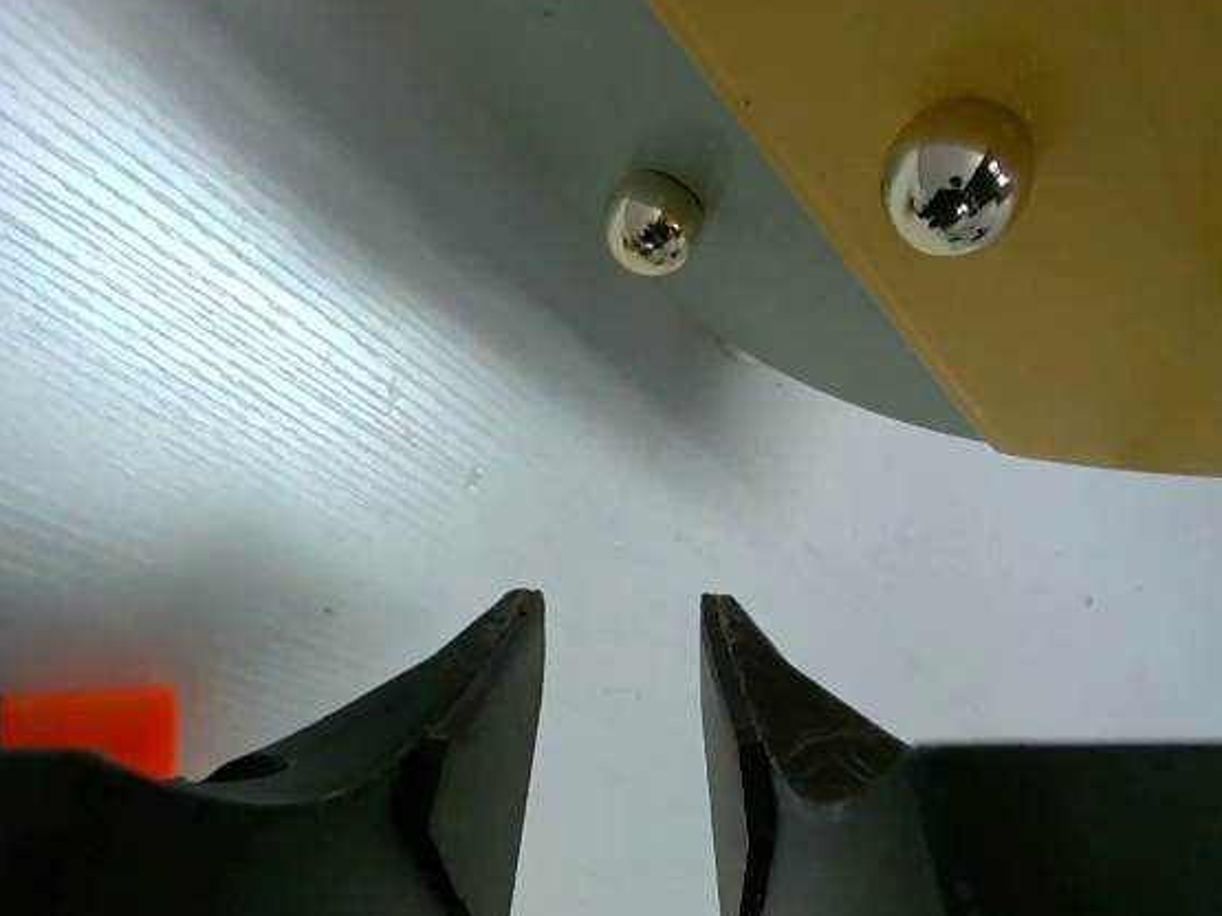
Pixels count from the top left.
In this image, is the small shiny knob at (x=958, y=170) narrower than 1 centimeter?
No.
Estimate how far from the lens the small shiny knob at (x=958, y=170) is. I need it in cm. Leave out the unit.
13
